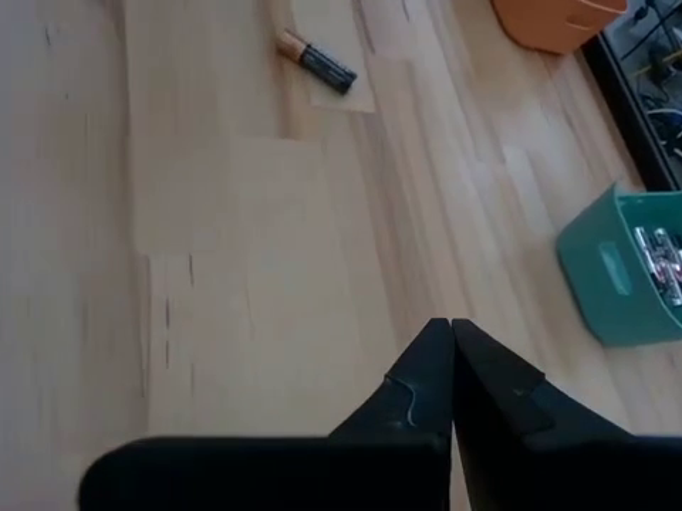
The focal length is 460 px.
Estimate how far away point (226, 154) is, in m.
0.228
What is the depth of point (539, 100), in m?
0.375
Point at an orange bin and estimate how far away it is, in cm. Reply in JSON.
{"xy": [550, 26], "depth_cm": 37.7}
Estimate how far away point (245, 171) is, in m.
0.228
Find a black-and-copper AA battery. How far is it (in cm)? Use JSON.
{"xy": [299, 50], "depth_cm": 26.5}
